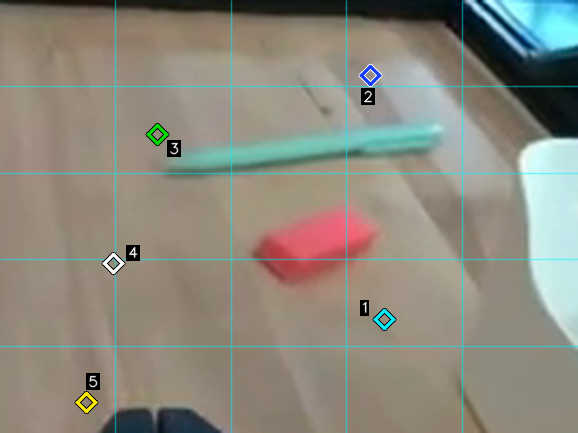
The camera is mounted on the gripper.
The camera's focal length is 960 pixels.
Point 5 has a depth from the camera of 28.9 cm.
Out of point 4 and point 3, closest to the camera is point 4.
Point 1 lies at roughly 35.9 cm from the camera.
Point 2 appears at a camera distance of 53.2 cm.
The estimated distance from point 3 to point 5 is 17.6 cm.
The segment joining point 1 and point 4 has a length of 10.0 cm.
